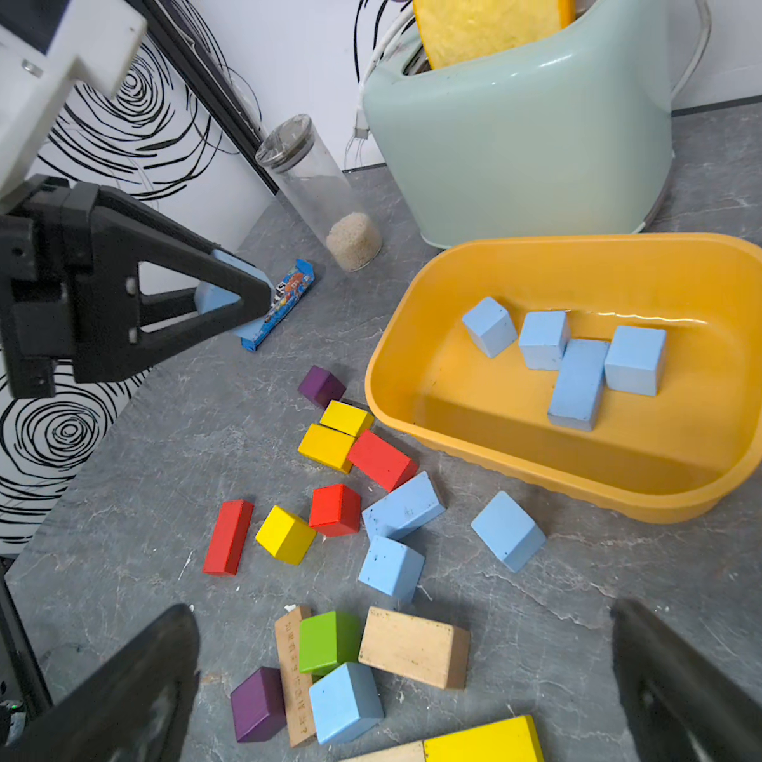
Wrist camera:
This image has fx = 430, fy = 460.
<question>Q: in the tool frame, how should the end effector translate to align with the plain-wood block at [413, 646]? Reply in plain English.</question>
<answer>Just 0.5 centimeters to the right and 15.5 centimeters down.</answer>
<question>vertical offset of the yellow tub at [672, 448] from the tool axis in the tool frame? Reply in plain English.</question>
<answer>In the gripper's frame, the vertical correction needed to align with the yellow tub at [672, 448] is 6.5 centimeters down.</answer>
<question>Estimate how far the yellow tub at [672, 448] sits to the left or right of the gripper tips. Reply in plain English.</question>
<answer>16.4 centimeters to the right, approximately.</answer>
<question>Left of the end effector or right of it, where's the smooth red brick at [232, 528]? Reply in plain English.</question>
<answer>Left, as far as I can tell.</answer>
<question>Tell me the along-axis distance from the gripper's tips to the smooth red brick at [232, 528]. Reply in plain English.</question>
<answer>Around 22.8 centimeters forward.</answer>
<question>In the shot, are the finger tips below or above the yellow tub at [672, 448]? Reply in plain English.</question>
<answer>In the shot, the finger tips are below the yellow tub at [672, 448].</answer>
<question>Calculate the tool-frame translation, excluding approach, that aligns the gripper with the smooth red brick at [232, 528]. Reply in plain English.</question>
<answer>The alignment correction needed for the smooth red brick at [232, 528] in the gripper frame is 15.9 centimeters to the left and 20.0 centimeters down.</answer>
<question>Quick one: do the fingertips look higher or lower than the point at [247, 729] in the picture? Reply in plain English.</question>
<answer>The fingertips are higher in the picture.</answer>
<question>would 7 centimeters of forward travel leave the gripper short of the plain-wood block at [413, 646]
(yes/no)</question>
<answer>Yes.</answer>
